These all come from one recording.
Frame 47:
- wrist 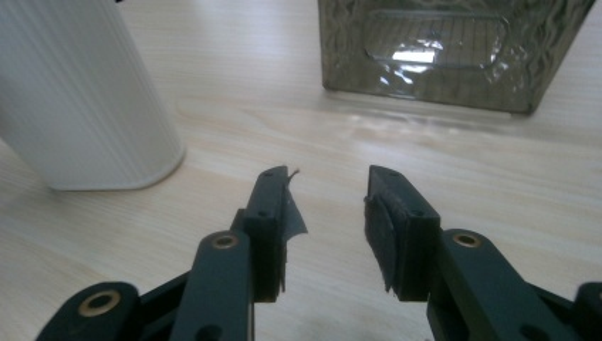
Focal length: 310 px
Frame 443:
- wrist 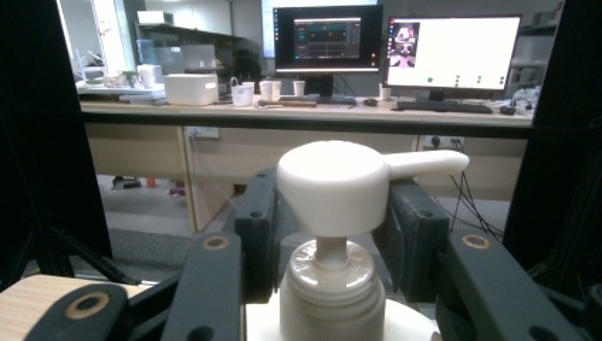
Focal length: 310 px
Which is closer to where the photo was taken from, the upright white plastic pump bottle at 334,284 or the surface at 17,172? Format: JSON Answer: {"value": "upright white plastic pump bottle at 334,284"}
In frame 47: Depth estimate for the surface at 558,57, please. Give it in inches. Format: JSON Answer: {"value_in": 7.2}
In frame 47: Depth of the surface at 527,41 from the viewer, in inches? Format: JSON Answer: {"value_in": 7.2}
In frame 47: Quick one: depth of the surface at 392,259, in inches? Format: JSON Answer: {"value_in": 3.1}
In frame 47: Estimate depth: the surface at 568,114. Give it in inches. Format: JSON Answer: {"value_in": 7.9}
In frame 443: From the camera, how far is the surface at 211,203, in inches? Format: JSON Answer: {"value_in": 73.7}
